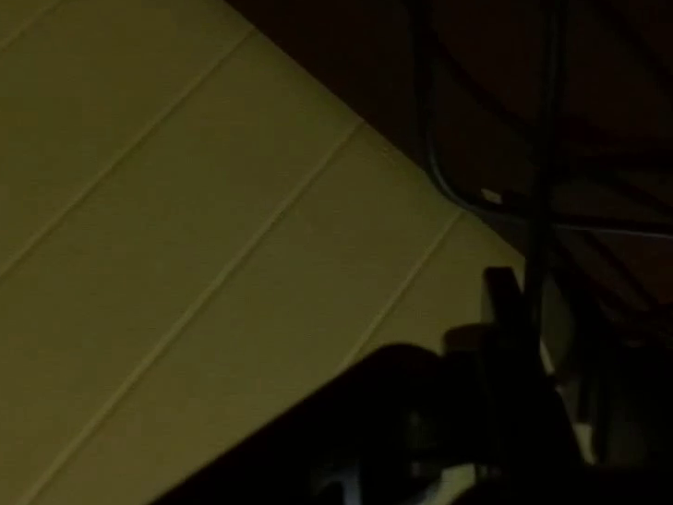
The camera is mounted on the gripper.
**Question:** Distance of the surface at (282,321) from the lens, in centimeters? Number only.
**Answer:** 36.5

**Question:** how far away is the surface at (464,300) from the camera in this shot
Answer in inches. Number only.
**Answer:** 15.3

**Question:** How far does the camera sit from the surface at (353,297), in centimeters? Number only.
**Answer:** 37.5

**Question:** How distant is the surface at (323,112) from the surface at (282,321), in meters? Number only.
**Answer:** 0.121

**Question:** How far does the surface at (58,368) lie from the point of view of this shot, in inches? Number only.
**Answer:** 13.4

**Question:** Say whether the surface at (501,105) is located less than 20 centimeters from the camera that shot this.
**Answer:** no

